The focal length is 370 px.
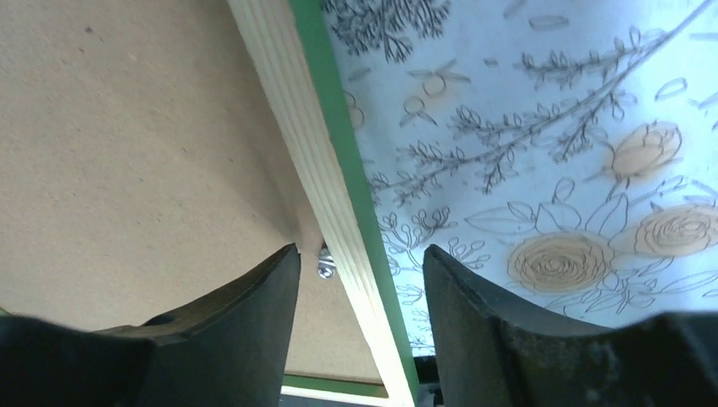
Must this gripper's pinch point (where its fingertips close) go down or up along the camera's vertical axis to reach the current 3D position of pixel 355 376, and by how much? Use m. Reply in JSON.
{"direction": "down", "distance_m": 0.090}

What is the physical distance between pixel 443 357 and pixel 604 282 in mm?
87

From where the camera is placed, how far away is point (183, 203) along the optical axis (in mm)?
157

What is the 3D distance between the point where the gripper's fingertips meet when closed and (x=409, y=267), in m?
0.032

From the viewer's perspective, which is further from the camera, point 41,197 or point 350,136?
point 41,197

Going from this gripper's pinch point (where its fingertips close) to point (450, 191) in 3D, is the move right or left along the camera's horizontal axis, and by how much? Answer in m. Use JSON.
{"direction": "right", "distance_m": 0.034}

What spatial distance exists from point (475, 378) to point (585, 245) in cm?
8.8

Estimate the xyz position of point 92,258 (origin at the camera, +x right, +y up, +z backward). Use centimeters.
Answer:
(-15.0, -2.8, -20.2)

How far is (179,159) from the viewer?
141 mm

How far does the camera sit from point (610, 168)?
0.382 ft

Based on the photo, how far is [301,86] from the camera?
101mm

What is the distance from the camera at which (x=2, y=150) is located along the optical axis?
0.521ft

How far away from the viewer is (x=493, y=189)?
131 mm

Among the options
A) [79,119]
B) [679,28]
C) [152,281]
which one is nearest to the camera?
[679,28]

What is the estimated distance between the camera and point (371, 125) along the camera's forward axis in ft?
0.406

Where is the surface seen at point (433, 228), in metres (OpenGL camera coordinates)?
(0.029, -0.008, -0.150)

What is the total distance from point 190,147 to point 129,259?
0.099 m

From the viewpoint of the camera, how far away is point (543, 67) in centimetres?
10.0

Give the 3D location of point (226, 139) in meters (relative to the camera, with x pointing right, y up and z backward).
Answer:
(-0.048, 0.024, -0.130)

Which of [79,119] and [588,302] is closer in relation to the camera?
[79,119]

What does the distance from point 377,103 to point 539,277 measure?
10.3 centimetres

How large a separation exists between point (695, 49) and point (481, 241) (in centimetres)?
8.6

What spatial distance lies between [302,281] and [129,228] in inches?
3.46

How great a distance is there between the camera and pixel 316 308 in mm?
189

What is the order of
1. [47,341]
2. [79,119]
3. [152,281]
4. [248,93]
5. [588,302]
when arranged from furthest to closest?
[152,281] → [588,302] → [79,119] → [248,93] → [47,341]

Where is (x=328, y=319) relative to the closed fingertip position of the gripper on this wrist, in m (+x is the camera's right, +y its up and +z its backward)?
(-0.017, -0.041, -0.045)

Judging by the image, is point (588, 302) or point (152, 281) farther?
point (152, 281)
